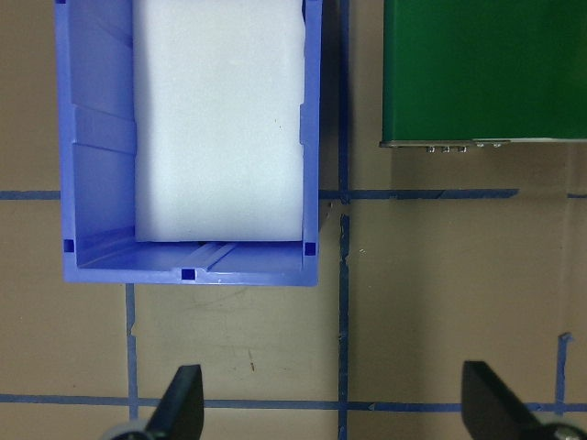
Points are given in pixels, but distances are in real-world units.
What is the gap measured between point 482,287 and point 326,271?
16.9 centimetres

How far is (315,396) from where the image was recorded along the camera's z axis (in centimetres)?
47.5

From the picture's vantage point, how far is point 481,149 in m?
0.444

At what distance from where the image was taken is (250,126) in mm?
427

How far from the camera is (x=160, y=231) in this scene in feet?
1.424

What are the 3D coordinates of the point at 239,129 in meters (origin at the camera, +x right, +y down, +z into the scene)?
(-0.058, -0.092, 0.428)

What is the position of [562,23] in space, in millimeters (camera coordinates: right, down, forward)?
(230, -171, 366)

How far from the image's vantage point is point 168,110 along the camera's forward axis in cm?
42.9

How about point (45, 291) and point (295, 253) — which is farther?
point (45, 291)

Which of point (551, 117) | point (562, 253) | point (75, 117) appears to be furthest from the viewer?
point (562, 253)

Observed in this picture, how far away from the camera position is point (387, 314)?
464 mm

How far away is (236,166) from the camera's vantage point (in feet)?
1.410

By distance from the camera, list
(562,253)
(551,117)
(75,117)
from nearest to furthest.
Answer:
(75,117) < (551,117) < (562,253)

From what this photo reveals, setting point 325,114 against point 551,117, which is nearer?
point 551,117

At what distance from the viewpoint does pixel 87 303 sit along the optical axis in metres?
0.482

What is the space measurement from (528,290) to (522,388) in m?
0.109

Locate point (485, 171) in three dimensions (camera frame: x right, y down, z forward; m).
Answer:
(0.198, -0.051, 0.445)

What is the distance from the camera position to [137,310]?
47.9 cm

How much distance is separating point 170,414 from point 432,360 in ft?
1.346

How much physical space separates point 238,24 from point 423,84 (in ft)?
0.628

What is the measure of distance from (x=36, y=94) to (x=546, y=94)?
0.514 meters

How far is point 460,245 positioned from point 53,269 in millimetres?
453

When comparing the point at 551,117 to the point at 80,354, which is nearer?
the point at 551,117
